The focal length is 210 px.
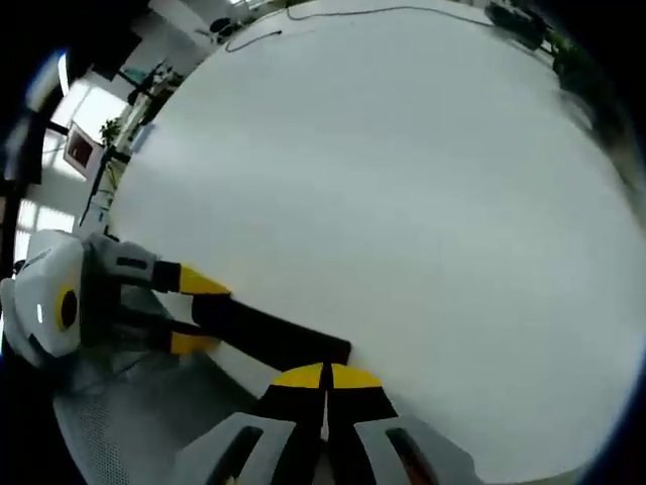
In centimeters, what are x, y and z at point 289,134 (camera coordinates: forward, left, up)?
(18.4, 3.4, 12.6)

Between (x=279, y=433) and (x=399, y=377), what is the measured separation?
0.330ft

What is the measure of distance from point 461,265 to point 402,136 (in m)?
0.111

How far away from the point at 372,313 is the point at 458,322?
0.193 feet

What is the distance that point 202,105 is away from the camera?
0.287 metres

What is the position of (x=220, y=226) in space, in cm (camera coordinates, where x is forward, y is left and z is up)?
(19.3, 10.2, 3.5)

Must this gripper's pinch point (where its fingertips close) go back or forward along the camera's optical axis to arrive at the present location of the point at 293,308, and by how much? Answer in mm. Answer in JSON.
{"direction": "forward", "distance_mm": 26}

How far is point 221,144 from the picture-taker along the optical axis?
8.72 inches

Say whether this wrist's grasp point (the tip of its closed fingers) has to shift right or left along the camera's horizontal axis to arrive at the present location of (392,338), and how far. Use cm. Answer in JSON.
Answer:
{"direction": "right", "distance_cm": 3.3}

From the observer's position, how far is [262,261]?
0.554 feet

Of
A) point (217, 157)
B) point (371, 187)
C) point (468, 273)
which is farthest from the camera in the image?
point (217, 157)

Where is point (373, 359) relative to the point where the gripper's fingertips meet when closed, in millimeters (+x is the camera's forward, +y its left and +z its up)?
(2, -22, -9)

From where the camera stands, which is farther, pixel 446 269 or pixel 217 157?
pixel 217 157

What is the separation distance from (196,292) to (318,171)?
138 mm

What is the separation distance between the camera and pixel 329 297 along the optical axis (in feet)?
0.479

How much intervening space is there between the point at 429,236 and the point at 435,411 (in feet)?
0.406

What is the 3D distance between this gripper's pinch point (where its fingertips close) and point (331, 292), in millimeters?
39

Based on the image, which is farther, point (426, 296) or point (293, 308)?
point (293, 308)

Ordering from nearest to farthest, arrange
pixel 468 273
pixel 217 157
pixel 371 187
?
1. pixel 468 273
2. pixel 371 187
3. pixel 217 157

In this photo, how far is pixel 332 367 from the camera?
0.102m

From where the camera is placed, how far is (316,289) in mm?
150

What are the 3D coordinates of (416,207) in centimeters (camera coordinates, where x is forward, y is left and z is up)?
(13.5, -6.4, 3.8)

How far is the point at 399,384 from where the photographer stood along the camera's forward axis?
121 mm

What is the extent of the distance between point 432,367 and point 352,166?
15.8cm

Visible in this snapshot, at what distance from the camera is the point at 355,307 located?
0.457 feet

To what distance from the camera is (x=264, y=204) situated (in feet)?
0.583

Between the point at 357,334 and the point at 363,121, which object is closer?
the point at 357,334
